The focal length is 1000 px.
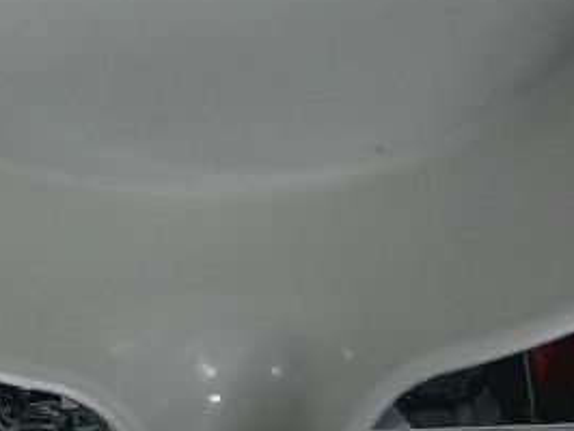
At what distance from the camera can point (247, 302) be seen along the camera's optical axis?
0.162m

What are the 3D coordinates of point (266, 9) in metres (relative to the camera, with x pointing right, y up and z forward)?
(-0.004, 0.039, 0.190)

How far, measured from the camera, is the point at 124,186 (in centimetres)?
19.0

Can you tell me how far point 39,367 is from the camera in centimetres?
14.5

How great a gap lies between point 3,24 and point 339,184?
7.0 centimetres

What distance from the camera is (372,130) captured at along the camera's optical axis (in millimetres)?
194

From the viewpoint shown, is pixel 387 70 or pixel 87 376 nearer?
pixel 87 376

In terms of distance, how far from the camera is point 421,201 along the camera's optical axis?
0.181 m

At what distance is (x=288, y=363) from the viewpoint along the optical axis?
0.499 feet

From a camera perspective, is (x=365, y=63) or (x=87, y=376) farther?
(x=365, y=63)

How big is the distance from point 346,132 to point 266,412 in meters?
0.066

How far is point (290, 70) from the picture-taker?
0.192 metres

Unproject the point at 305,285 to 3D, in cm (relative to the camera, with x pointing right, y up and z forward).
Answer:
(0.3, -1.2, 16.6)

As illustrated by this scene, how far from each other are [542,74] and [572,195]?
3.3cm

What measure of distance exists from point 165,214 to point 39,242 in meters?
0.025

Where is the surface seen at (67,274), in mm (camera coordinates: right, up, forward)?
(-36, -10, 163)

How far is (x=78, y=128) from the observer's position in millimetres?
190

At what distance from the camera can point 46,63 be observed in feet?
0.617

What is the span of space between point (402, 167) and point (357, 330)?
4.6cm

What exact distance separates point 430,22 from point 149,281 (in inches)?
2.86
